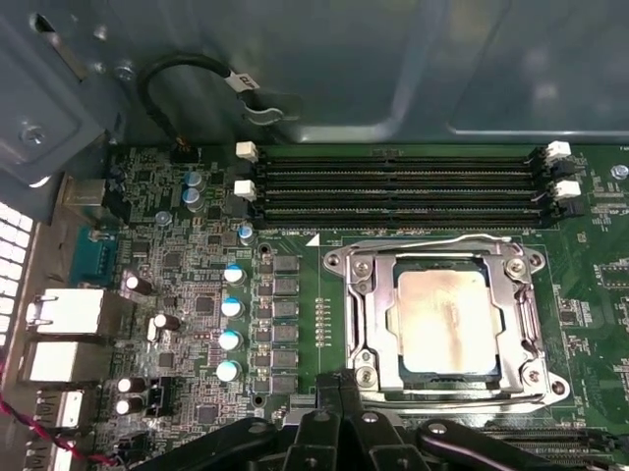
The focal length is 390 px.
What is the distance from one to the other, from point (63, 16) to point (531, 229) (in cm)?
20.4

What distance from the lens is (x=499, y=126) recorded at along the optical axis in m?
0.189

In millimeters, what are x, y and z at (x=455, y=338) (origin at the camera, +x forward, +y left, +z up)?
(162, -60, -41)

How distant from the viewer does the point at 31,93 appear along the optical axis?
11.9cm

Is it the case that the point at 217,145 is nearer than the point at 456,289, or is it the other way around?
the point at 456,289

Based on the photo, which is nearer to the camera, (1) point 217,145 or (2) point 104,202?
(2) point 104,202

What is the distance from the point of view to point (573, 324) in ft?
0.563

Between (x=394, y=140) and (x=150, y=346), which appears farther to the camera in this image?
(x=394, y=140)

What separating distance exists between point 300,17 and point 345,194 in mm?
81

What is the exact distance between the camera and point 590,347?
0.168m

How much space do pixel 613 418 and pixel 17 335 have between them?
0.770 feet

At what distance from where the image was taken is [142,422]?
159 mm

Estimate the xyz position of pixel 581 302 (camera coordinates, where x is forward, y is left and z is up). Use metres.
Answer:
(0.175, -0.122, -0.029)

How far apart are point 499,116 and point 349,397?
145 mm

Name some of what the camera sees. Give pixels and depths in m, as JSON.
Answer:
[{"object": "cpu cover", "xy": [369, 314], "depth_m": 0.168}, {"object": "green motherboard", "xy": [296, 246], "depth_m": 0.183}]

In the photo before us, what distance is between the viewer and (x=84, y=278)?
0.170 metres

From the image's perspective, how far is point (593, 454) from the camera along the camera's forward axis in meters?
0.151

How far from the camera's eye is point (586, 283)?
0.582 feet
